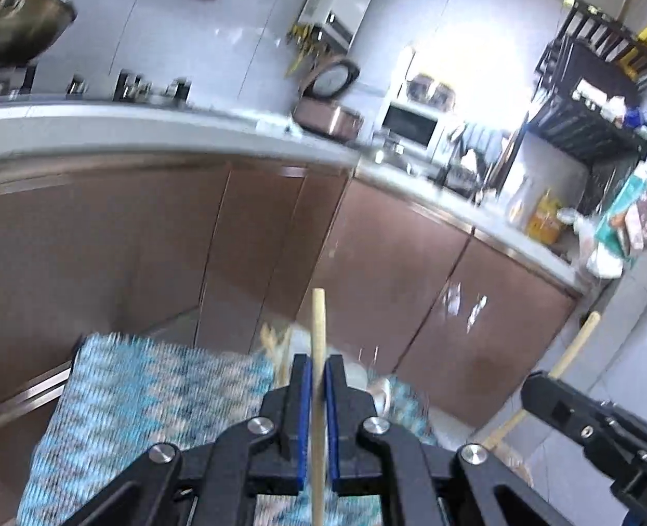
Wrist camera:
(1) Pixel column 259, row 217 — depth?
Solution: 70.4 centimetres.
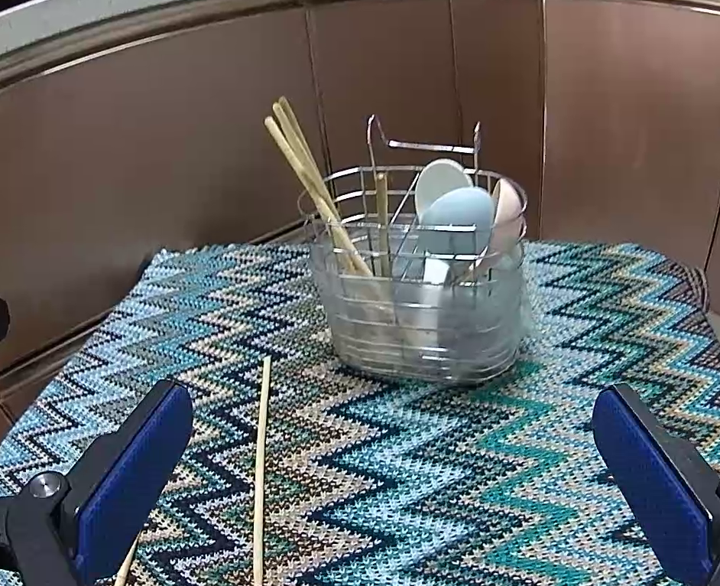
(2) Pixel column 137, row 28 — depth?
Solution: 42.0 centimetres.
